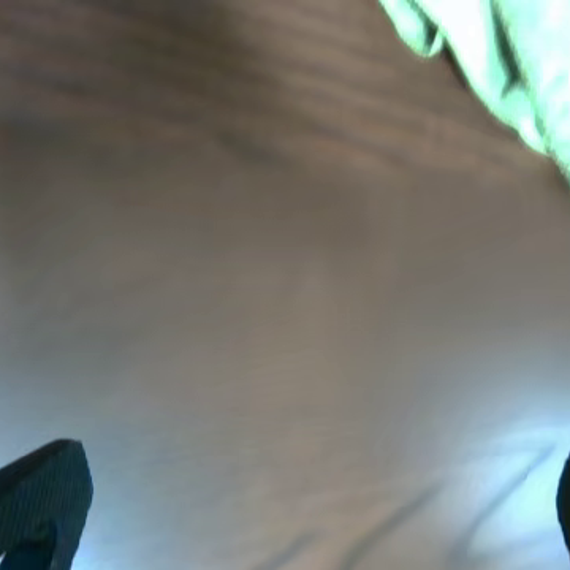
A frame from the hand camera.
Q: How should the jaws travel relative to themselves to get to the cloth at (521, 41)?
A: Looks like 11.1 cm to the right, 6.9 cm up and 24.0 cm forward.
